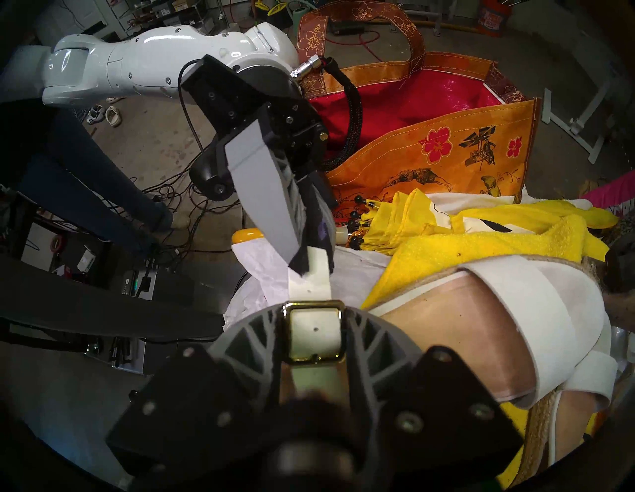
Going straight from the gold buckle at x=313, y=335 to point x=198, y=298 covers 114.3 cm.
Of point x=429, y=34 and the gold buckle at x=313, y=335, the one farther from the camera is point x=429, y=34.
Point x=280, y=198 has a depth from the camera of 11.8 cm.
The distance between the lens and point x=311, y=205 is 14.8 cm.
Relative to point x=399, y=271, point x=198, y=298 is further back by 90.6 cm.
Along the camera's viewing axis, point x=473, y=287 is 13.6 cm out.
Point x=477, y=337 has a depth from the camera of 13.0 cm.
